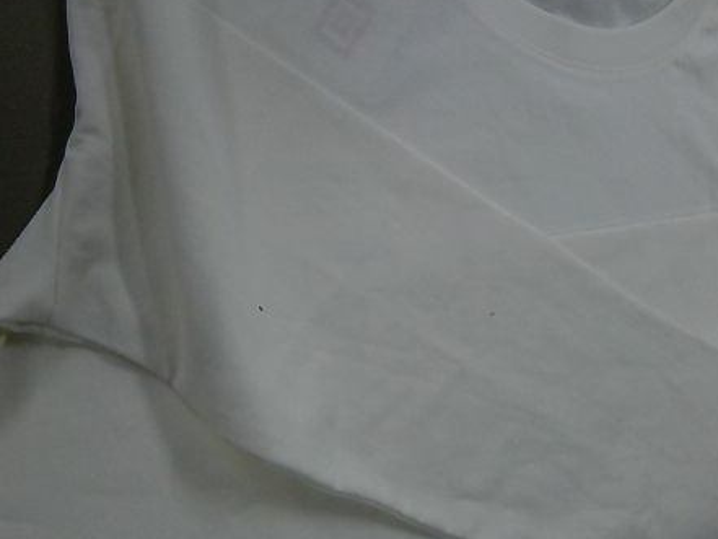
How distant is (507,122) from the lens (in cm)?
34.8

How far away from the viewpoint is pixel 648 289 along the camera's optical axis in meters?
0.365

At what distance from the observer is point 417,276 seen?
12.34 inches

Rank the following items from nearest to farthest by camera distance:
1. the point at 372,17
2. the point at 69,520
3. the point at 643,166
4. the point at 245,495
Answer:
the point at 69,520 < the point at 245,495 < the point at 372,17 < the point at 643,166

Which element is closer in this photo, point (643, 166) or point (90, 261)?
point (90, 261)

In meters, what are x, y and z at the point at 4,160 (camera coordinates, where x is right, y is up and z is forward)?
(-0.120, 0.037, 0.257)

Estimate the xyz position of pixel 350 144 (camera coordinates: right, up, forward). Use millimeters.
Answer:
(-3, 52, 313)

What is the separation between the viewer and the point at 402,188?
1.047 ft

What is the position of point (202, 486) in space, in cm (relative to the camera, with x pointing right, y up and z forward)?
(-5.4, -7.5, 26.4)

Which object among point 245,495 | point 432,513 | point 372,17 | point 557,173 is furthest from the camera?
point 557,173

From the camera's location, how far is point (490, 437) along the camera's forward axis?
12.34 inches

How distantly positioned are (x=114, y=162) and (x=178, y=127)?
2.7cm

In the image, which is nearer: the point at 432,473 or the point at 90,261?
the point at 90,261

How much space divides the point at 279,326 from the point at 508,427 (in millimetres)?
108

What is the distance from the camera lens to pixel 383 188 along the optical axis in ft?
1.033

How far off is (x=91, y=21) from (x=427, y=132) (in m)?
0.141

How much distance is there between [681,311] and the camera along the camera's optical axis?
1.217 feet

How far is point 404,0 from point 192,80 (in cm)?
10.7

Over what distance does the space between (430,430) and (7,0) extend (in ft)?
0.731

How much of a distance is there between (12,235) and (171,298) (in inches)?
2.22

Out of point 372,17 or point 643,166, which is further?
point 643,166

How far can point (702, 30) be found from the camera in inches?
16.38

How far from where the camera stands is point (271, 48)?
30.5 cm
